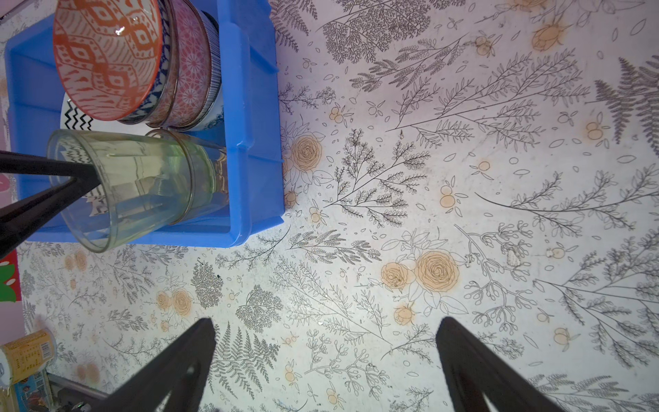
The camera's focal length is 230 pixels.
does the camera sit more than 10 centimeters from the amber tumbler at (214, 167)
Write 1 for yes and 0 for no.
1

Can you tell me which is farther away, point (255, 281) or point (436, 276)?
Point (255, 281)

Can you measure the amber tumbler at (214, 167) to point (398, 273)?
Around 21.3 centimeters

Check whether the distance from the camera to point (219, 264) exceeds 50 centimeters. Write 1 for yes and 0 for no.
0

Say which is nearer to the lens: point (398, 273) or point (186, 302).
Point (398, 273)

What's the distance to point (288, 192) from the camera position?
Around 28.2 centimeters

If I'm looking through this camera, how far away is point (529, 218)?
Around 20.3 centimeters

